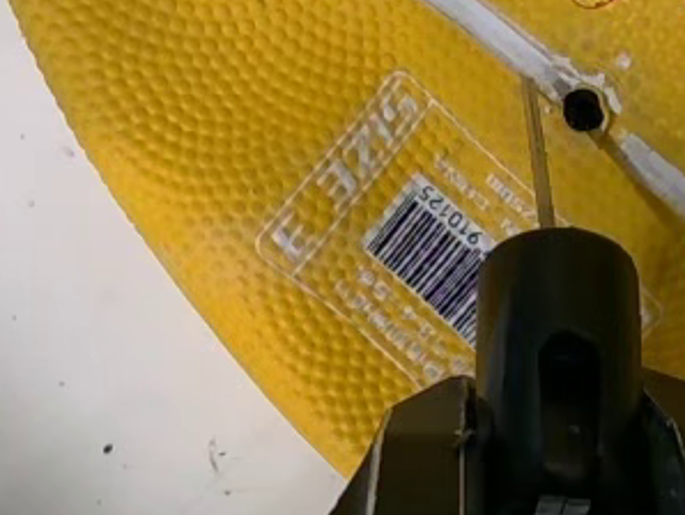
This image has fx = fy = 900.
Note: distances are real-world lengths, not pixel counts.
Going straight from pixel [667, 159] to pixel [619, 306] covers 1.1 inches.
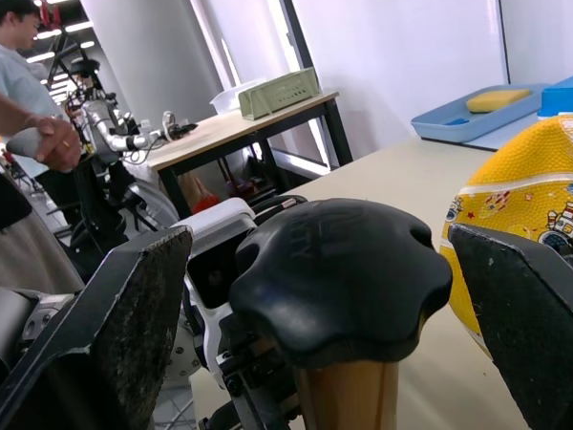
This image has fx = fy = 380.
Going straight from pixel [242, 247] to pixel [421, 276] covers 1.8 inches.
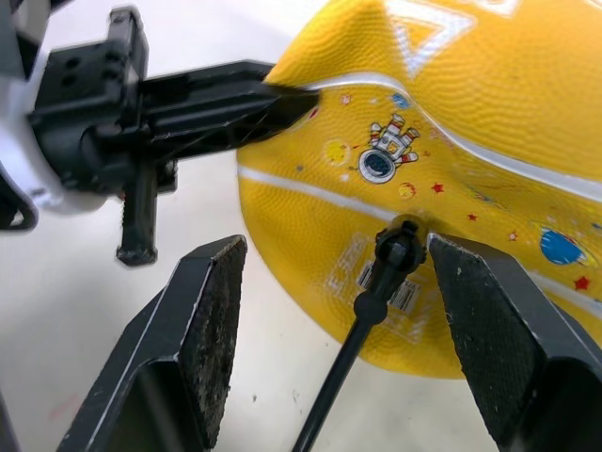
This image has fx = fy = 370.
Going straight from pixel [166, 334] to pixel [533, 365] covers 2.4 inches.
